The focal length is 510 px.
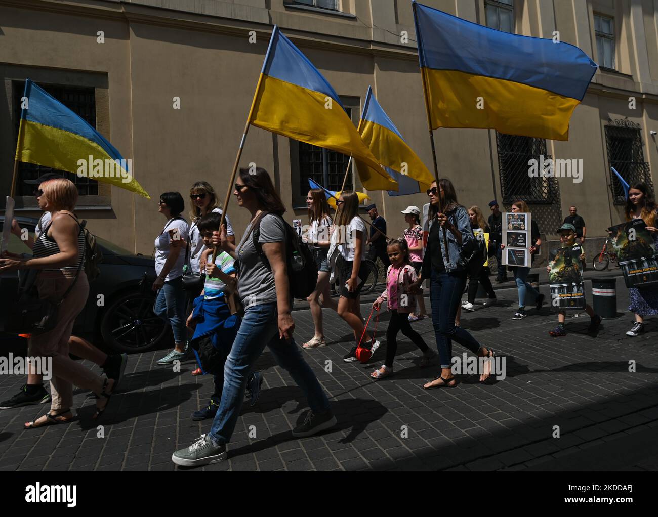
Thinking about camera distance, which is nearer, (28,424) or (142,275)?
(28,424)

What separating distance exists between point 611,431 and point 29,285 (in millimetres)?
4282

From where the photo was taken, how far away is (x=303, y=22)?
42.3 ft

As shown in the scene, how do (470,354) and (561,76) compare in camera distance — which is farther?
(470,354)

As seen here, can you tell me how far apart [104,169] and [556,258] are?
5645 mm

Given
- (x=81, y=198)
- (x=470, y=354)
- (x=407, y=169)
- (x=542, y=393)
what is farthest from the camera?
(x=81, y=198)

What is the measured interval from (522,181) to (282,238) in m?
15.1

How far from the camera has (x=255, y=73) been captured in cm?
1232

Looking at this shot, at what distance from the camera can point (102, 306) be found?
605cm

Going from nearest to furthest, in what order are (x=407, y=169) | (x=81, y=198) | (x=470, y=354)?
(x=470, y=354), (x=407, y=169), (x=81, y=198)

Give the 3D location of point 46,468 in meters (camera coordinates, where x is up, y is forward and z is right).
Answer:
(-1.34, 3.28, -1.80)

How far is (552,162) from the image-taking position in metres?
17.0

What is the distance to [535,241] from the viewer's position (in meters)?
8.39

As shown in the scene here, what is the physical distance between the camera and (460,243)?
15.0ft

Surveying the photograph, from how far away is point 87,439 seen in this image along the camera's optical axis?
3715mm

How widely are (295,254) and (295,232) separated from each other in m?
0.18

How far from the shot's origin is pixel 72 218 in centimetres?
384

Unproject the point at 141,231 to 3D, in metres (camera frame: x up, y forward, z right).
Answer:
(0.58, 11.03, -4.03)

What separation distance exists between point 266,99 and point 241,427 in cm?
262

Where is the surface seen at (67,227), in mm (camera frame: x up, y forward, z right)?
(227, 3746, -1913)

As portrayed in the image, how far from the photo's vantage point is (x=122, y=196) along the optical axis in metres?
11.0

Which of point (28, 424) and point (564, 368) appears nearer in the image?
point (28, 424)

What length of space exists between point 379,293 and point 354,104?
556cm
